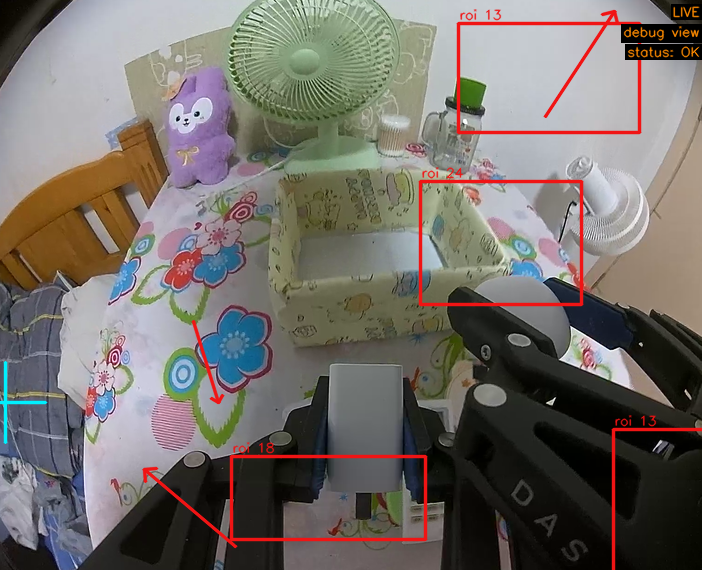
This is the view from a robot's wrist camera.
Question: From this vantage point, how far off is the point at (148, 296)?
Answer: 301 millimeters

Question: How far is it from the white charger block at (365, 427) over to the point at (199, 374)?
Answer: 231 millimeters

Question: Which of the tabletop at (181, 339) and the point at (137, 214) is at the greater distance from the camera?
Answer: the point at (137, 214)

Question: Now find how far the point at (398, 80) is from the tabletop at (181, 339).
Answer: 572 millimeters

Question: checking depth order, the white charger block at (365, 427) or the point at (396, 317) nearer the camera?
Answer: the white charger block at (365, 427)

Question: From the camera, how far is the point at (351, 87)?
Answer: 286 millimeters

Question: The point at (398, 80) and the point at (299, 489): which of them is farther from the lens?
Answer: the point at (398, 80)

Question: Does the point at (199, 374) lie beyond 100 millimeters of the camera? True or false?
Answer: true

